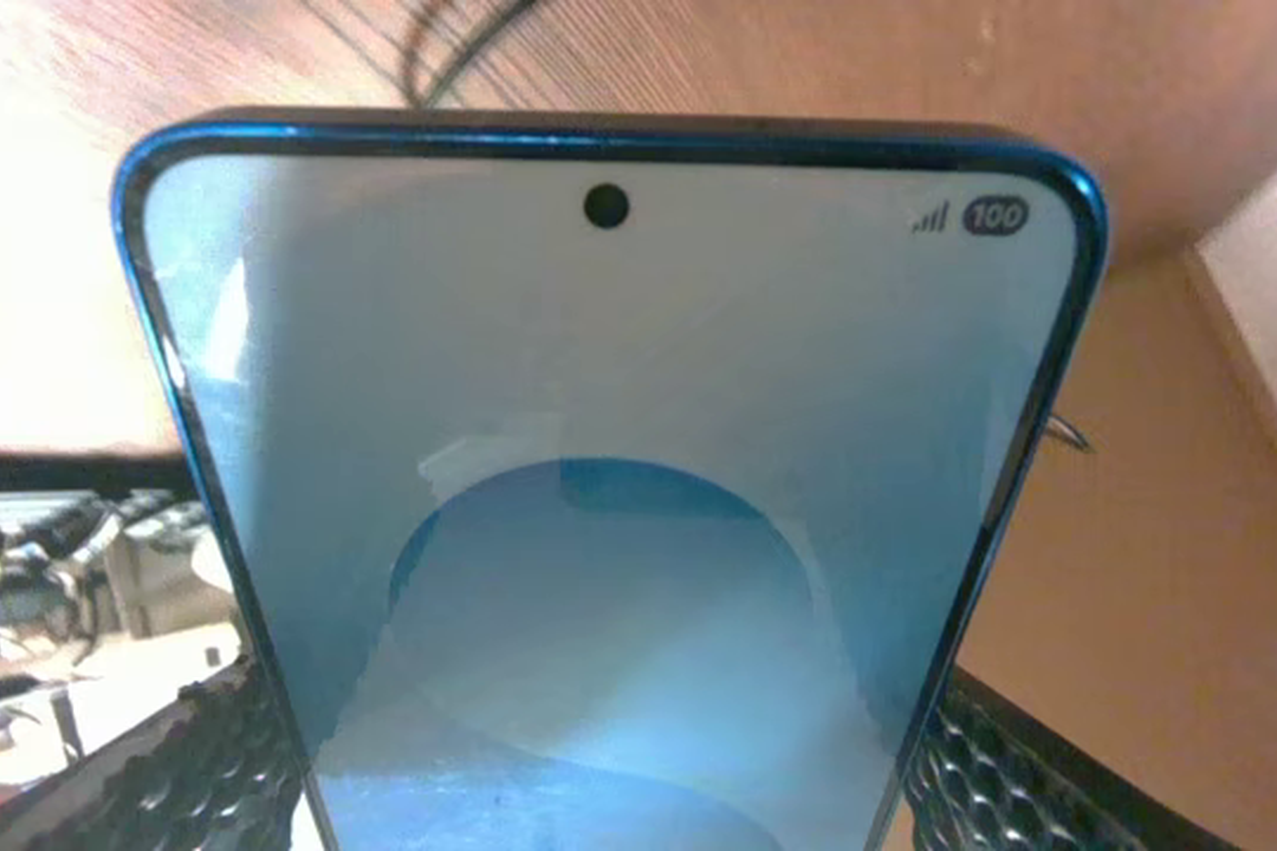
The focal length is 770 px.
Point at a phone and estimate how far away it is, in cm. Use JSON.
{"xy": [613, 369], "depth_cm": 6.7}
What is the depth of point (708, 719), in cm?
9.0
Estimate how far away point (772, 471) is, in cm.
7.2
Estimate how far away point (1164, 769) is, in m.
0.771
